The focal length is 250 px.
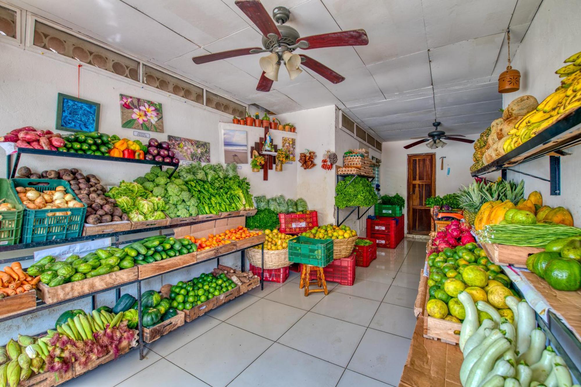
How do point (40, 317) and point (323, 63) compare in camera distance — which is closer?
point (40, 317)

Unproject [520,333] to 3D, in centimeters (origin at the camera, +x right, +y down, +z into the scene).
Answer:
(105, 64, 113)

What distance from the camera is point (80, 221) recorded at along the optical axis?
7.28ft

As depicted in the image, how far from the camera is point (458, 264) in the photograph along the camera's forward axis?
2078mm

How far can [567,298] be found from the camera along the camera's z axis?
0.94m

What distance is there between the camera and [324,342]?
103 inches

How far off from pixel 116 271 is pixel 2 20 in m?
2.54

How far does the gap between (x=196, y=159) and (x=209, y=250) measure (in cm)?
169

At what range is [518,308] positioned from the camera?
1209 mm

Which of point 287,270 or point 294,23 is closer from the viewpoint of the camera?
point 294,23

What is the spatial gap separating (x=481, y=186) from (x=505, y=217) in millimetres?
1763

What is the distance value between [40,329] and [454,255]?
13.3 feet

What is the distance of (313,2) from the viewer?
2.29 metres

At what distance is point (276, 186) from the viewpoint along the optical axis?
5.32 meters

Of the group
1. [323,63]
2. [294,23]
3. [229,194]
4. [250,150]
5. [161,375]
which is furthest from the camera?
[250,150]

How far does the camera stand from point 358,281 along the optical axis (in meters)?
4.28

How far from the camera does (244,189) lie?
14.5 feet

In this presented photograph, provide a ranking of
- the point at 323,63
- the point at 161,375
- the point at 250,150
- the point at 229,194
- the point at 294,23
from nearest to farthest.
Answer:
the point at 161,375
the point at 294,23
the point at 323,63
the point at 229,194
the point at 250,150

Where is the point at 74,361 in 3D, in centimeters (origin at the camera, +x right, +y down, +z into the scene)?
(-171, 133, 196)

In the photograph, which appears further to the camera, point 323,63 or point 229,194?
point 229,194

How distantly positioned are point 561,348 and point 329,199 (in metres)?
4.40

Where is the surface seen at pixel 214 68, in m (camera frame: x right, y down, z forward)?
(-1.10, -1.80, 3.57)

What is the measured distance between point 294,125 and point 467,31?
11.5 feet
